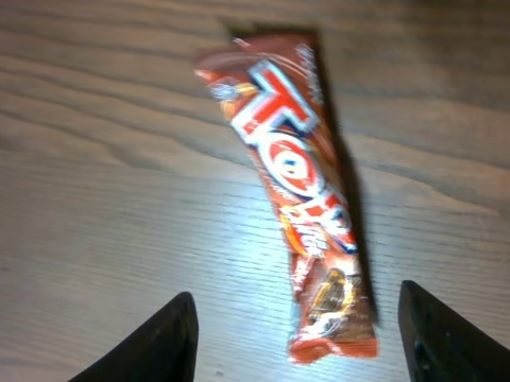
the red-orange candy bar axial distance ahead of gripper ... 0.076 m.
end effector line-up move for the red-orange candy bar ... Left 0.012 m; up 0.055 m.
